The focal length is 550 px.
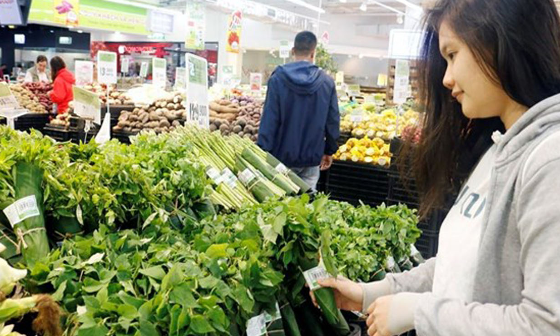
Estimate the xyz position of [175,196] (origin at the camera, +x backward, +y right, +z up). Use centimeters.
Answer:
(-186, -36, -10)

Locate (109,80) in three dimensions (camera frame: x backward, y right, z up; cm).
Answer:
(-517, -161, 82)

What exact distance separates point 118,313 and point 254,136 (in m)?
4.83

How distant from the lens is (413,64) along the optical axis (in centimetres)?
158

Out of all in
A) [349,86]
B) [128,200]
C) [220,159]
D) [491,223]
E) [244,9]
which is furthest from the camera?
[244,9]

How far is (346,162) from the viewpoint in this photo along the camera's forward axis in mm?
4801

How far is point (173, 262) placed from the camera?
4.16ft

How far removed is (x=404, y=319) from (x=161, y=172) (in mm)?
1044

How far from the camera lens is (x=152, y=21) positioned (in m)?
14.6

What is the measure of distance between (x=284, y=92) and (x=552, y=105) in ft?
10.5

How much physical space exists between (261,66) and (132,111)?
63.6 ft

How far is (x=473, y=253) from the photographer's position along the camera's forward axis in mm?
1134

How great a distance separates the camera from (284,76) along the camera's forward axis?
4149 mm

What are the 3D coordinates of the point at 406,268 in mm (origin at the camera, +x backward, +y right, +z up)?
(-2016, 469, -372)

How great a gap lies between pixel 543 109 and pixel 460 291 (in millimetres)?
406

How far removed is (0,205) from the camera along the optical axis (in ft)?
4.85

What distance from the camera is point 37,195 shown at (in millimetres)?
1508

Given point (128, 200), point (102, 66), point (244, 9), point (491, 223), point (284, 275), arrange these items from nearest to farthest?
point (491, 223)
point (284, 275)
point (128, 200)
point (102, 66)
point (244, 9)

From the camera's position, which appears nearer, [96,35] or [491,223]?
[491,223]

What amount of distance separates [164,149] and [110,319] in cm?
105

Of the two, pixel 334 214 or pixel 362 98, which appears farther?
pixel 362 98

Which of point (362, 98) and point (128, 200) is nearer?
point (128, 200)

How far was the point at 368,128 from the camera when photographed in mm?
5653
